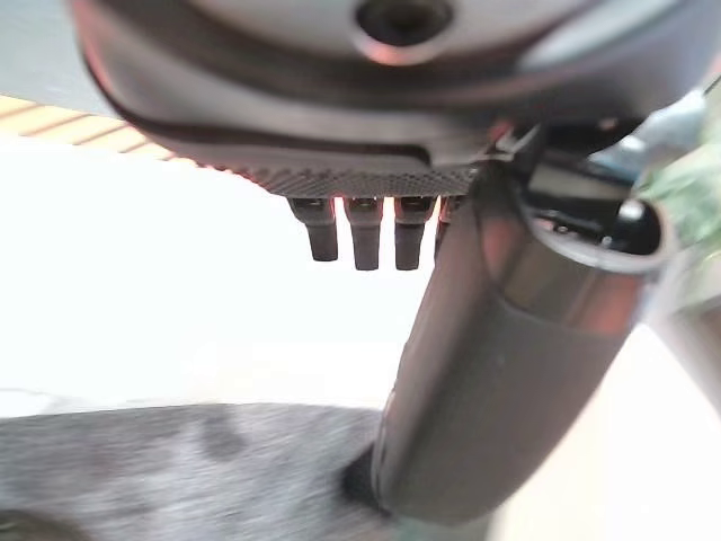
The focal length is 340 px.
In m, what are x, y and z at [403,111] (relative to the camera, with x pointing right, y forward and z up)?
(0.004, 0.050, 0.025)

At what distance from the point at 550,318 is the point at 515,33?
4.2 cm

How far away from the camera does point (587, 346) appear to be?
6.0 centimetres

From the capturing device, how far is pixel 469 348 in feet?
0.230

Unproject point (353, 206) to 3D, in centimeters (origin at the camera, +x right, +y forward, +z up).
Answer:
(-0.9, 12.9, 2.9)

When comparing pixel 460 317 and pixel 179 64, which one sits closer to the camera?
pixel 179 64

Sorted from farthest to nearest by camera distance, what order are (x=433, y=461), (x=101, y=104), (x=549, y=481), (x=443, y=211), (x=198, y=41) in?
(x=101, y=104) → (x=549, y=481) → (x=443, y=211) → (x=433, y=461) → (x=198, y=41)

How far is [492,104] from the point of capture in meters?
0.048

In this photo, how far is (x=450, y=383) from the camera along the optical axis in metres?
0.076

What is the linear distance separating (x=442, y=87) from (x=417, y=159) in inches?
0.60

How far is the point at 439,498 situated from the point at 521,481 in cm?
2.4

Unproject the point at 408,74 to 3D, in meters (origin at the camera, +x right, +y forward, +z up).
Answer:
(0.004, 0.046, 0.029)

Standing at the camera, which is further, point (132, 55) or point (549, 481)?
point (549, 481)

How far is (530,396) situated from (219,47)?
78 millimetres

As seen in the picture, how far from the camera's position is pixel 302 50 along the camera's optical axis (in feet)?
0.145

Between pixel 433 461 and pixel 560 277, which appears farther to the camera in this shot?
pixel 433 461

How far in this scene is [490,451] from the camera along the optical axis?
8.1 cm

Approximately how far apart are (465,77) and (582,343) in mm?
47

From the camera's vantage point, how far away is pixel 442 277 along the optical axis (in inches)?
3.05

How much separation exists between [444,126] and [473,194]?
1.8 cm

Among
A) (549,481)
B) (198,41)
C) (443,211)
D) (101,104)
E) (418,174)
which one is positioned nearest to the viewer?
(198,41)

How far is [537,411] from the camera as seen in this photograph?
0.071 metres

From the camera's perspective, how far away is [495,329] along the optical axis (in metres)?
0.065
